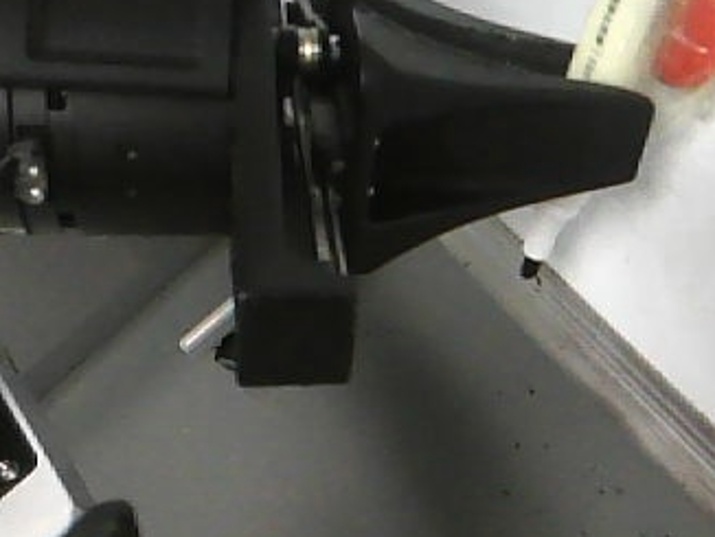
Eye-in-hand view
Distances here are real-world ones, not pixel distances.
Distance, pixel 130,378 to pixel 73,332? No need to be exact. 10 centimeters
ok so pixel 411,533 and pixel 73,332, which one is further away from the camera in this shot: pixel 73,332
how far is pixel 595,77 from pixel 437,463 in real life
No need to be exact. 107 centimeters
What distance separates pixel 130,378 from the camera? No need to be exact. 149 centimeters
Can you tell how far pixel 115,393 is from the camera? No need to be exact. 149 centimeters
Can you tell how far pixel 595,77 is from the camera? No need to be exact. 23 centimeters
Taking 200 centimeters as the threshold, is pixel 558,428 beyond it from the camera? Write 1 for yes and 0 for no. 0
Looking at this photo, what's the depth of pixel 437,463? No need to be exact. 127 centimeters
